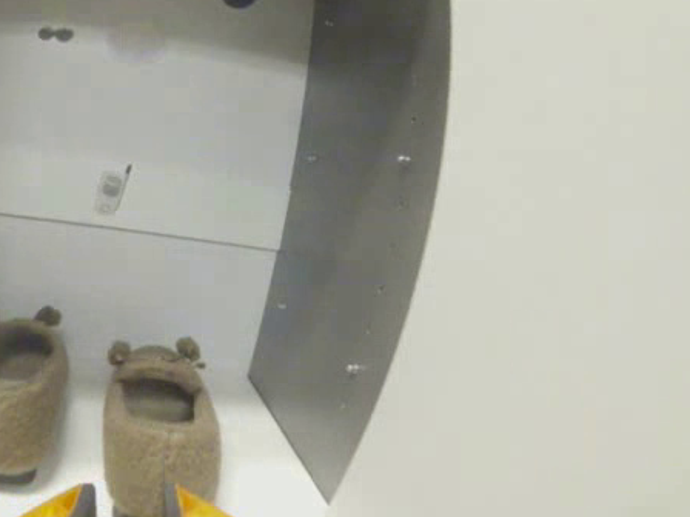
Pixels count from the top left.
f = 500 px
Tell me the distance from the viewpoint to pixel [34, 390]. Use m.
0.225 m
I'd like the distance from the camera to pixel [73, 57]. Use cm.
40.1 cm
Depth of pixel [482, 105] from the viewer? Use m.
0.238 m
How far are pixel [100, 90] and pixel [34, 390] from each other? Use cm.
34.1 cm
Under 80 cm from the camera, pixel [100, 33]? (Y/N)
Y
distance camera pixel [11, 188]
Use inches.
15.4 in
